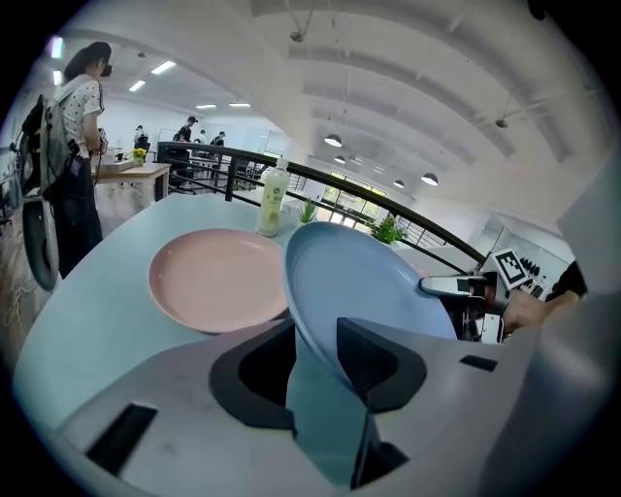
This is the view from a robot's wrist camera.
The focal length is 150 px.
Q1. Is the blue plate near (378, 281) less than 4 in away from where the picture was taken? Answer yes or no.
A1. no

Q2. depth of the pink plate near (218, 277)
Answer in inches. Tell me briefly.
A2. The pink plate near (218, 277) sits 9.0 in from the camera.

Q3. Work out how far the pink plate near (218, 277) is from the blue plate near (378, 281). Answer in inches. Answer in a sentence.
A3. The direct distance between the pink plate near (218, 277) and the blue plate near (378, 281) works out to 10.0 in.

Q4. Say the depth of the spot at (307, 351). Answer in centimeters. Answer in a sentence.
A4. Measured from the camera, the spot at (307, 351) is 17.3 cm away.

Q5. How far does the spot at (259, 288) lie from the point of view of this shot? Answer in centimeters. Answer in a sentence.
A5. From the lens, the spot at (259, 288) is about 23.7 cm away.

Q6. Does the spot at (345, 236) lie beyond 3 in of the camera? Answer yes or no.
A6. yes

